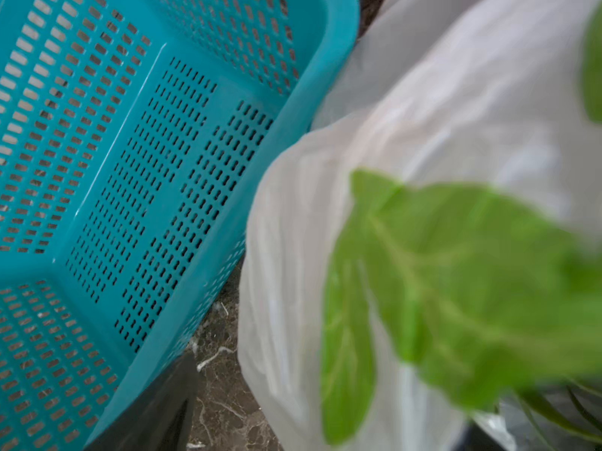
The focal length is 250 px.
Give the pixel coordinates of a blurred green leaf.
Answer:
(441, 273)

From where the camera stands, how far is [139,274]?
0.251 metres

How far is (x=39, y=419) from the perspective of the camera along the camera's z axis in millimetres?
185

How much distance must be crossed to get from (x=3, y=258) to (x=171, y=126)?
8.66 inches

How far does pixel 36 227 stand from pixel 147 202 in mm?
132

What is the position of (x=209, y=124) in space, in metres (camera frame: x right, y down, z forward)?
(-0.089, -0.091, 0.241)

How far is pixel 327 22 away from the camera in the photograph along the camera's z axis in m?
0.111

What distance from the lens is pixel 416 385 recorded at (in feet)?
0.250

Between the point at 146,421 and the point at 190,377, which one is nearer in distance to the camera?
the point at 146,421

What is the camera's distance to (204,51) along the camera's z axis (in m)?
0.238

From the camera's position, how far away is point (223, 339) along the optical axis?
225 millimetres

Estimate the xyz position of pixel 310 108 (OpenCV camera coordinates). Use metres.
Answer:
(0.004, -0.048, 0.112)

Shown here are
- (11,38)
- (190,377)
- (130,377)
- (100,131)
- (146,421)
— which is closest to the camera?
(146,421)

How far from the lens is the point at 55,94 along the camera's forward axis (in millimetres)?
223

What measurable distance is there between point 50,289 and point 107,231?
0.088m

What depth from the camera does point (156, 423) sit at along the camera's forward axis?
0.068m

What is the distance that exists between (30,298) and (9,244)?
6.0 centimetres
